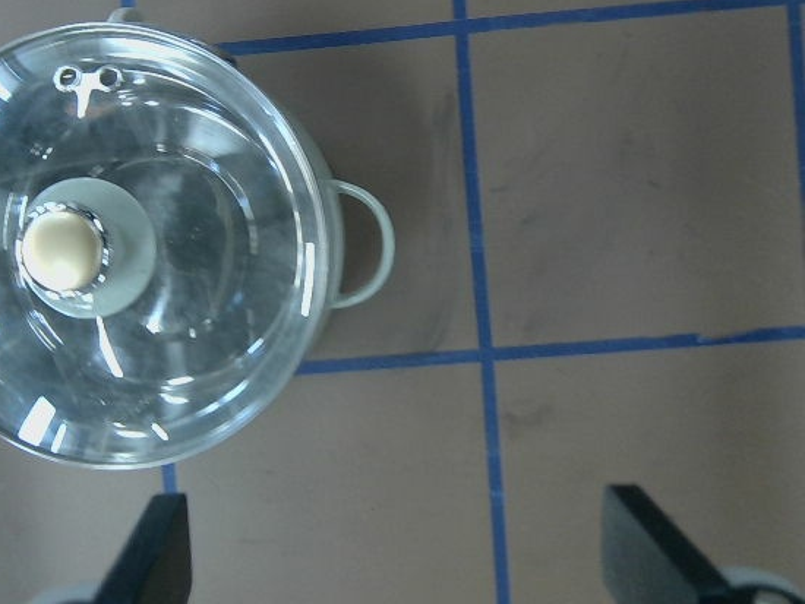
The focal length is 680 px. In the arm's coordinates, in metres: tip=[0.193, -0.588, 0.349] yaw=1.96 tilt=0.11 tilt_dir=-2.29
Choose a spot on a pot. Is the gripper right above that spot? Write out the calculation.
Pot: pixel (117, 223)
Spot straight below the gripper: (381, 333)
Error right in the image ~ -0.136 m
Error up in the image ~ 0.077 m
Image right, in the arm's axes = (cos(yaw), sin(yaw)) = (cos(1.96), sin(1.96)) = (-0.379, 0.925)
Image up, in the arm's axes = (-sin(yaw), cos(yaw)) = (-0.925, -0.379)
Move = error right * image right + error up * image up = -0.136 * (-0.379, 0.925) + 0.077 * (-0.925, -0.379) = (-0.020, -0.155) m
Target = tip + move = (0.193, -0.588) + (-0.020, -0.155) = (0.173, -0.743) m
Distance to move = sqrt((-0.020)**2 + (-0.155)**2) = 0.156 m
Lined up (within 0.02 m)? 0.156 >= 0.02, so no
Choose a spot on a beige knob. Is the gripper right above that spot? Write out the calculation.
Beige knob: pixel (62, 246)
Spot straight below the gripper: (381, 333)
Error right in the image ~ -0.154 m
Error up in the image ~ 0.065 m
Image right, in the arm's axes = (cos(yaw), sin(yaw)) = (cos(1.96), sin(1.96)) = (-0.379, 0.925)
Image up, in the arm's axes = (-sin(yaw), cos(yaw)) = (-0.925, -0.379)
Move = error right * image right + error up * image up = -0.154 * (-0.379, 0.925) + 0.065 * (-0.925, -0.379) = (-0.002, -0.167) m
Target = tip + move = (0.193, -0.588) + (-0.002, -0.167) = (0.191, -0.755) m
Distance to move = sqrt((-0.002)**2 + (-0.167)**2) = 0.167 m
Lined up (within 0.02 m)? 0.167 >= 0.02, so no
